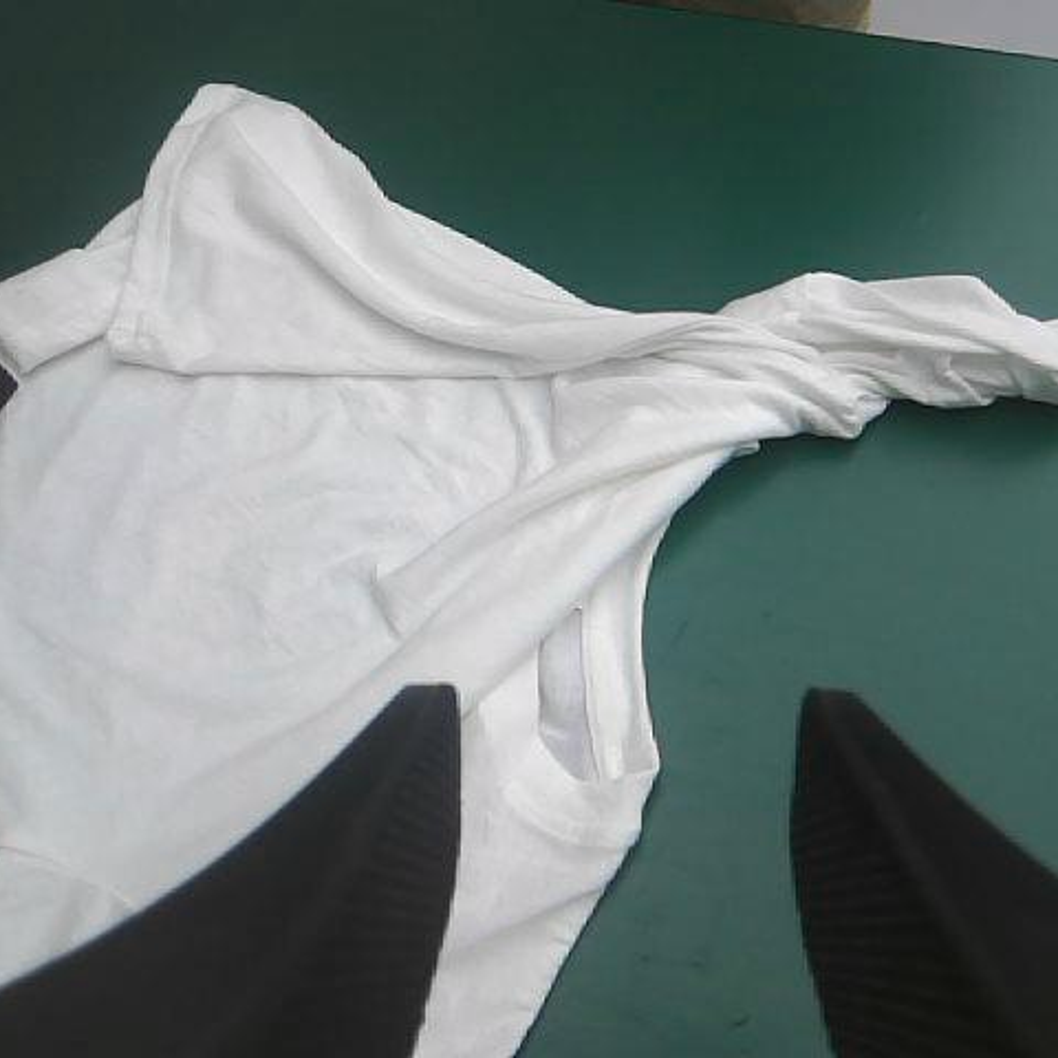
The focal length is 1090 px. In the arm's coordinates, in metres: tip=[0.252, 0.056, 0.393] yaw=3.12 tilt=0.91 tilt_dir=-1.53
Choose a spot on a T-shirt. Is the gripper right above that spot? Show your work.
T-shirt: at (311, 508)
Where the gripper would land: (678, 1026)
Gap right in the picture ~ -0.166 m
Gap up in the picture ~ 0.210 m
Picture right, in the arm's axes = (cos(yaw), sin(yaw)) = (cos(3.12), sin(3.12)) = (-1.000, 0.022)
Picture up, in the arm's axes = (-sin(yaw), cos(yaw)) = (-0.022, -1.000)
Move = gap right * picture right + gap up * picture up = -0.166 * (-1.000, 0.022) + 0.210 * (-0.022, -1.000) = (0.161, -0.214) m
Goal = tip + move = (0.252, 0.056) + (0.161, -0.214) = (0.413, -0.158) m
Length of the move = sqrt(0.161**2 + (-0.214)**2) = 0.268 m
Lined up (within 0.02 m)? 0.268 >= 0.02, so no
